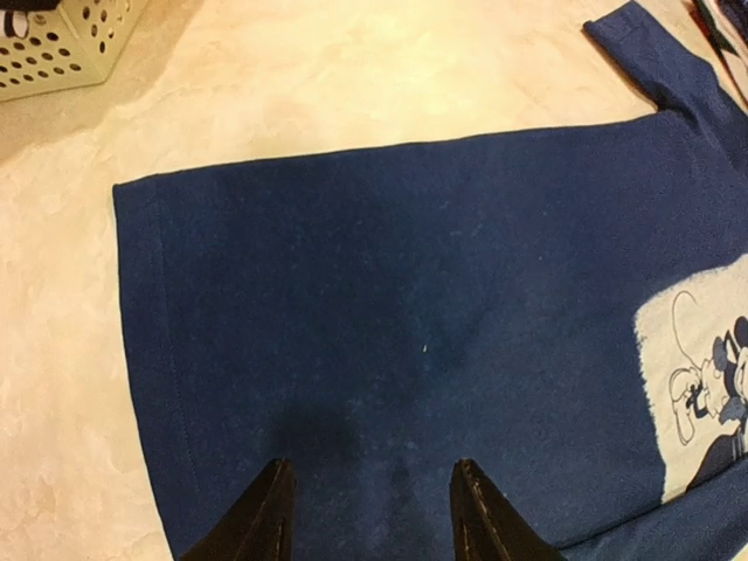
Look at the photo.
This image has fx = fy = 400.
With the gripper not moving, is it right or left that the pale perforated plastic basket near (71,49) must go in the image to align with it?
right

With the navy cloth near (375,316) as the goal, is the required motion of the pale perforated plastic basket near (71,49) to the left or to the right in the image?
right

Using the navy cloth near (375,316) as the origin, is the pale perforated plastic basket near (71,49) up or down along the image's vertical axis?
up

